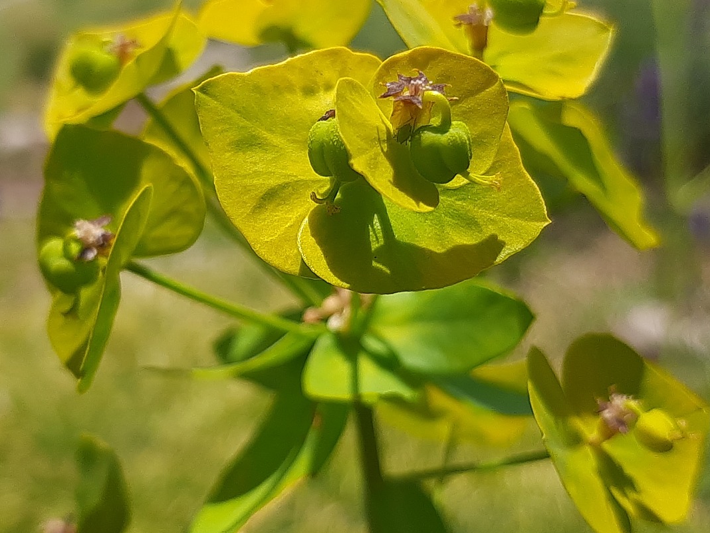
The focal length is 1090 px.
Can you estimate how long the yellow-green bract @ 390,185 is? Give it in cm. Roughly is fine. Say it as you would aloud.
Two centimetres.

Between the green seed capsule @ 441,151 and the green stem @ 219,211, what's the distance? Give it in cm. Roughly is fine. Say it as you would aloud.
Four centimetres.

Depth comparison between the green stem @ 219,211 and the yellow-green bract @ 390,185: which is farther?
The green stem.

